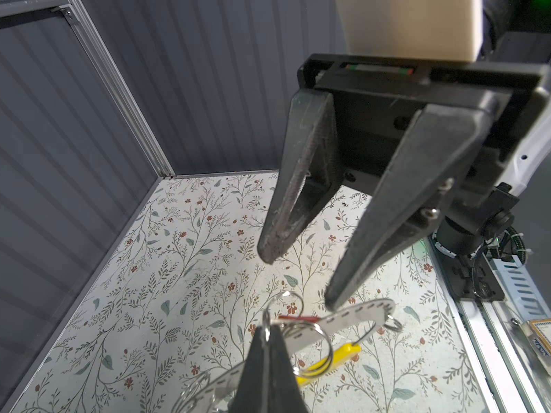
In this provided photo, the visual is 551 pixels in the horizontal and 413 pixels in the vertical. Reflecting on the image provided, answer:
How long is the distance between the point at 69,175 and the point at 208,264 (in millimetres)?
369

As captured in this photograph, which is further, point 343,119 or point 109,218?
point 109,218

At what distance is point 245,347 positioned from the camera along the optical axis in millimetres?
383

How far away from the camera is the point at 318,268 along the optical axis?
1.504 ft

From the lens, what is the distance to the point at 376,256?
0.348ft

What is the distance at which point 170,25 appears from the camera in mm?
521

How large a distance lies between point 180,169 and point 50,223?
1.322ft

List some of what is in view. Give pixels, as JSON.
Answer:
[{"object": "keyring", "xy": [357, 315]}]

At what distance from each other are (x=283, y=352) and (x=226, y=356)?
0.362m

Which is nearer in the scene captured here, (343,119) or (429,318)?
(343,119)

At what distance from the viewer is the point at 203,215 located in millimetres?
608

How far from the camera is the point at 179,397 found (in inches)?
13.63

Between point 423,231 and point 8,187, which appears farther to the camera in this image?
point 8,187

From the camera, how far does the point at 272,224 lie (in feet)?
0.346

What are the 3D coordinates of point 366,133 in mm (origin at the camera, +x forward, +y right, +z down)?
(122, 47, -36)

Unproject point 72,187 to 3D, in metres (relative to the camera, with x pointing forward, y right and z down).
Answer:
(0.512, -0.467, -0.041)

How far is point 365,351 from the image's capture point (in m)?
0.357

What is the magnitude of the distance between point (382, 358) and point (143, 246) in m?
0.547
